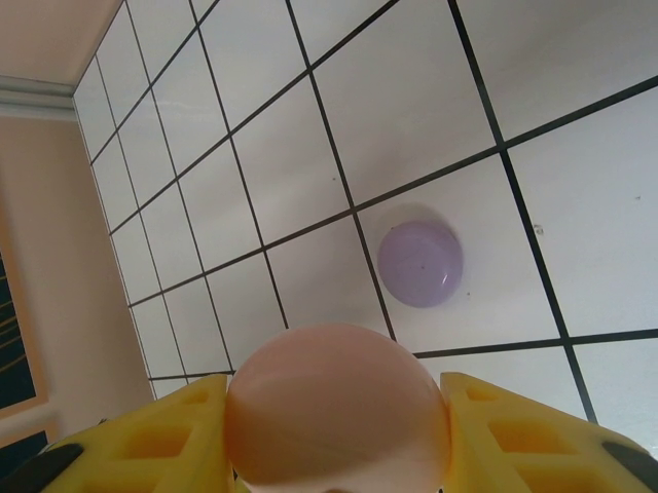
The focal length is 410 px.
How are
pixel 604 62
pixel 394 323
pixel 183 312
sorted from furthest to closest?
pixel 183 312 → pixel 394 323 → pixel 604 62

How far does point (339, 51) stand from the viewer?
0.255 meters

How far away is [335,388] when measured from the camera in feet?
0.250

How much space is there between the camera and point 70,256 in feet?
1.836

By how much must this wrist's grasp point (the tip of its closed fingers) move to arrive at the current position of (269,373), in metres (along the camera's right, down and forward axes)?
(-0.014, -0.010, -0.011)

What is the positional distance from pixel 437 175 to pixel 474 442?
18.6cm

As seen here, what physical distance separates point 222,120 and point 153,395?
38.6 cm

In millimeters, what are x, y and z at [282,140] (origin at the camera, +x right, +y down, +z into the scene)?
(-34, -82, 301)

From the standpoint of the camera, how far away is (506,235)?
206mm

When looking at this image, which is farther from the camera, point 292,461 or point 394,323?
point 394,323

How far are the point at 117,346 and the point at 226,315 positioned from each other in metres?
0.280

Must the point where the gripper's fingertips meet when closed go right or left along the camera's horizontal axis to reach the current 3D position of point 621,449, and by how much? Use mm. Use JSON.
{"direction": "right", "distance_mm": 37}

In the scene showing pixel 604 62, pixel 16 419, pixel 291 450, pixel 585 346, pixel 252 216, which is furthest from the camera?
pixel 16 419

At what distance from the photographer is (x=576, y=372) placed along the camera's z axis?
0.194 m

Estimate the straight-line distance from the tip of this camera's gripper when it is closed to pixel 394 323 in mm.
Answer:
172

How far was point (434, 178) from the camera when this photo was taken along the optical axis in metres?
0.227

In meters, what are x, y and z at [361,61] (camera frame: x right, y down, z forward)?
(0.020, -0.115, 0.246)

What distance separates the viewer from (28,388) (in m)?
0.498

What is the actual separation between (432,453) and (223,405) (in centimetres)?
3.9

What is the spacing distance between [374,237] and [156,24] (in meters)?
0.314

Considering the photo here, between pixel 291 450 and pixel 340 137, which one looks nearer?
pixel 291 450

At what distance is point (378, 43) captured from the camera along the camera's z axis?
0.236 metres

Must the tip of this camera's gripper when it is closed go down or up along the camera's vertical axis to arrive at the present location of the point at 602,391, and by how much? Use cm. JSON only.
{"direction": "down", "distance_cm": 3.2}

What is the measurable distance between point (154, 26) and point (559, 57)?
1.211 ft

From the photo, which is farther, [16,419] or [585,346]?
[16,419]

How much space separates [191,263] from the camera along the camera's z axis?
0.415 metres

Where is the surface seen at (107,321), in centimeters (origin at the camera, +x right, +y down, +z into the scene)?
(-31.2, 10.0, 56.8)
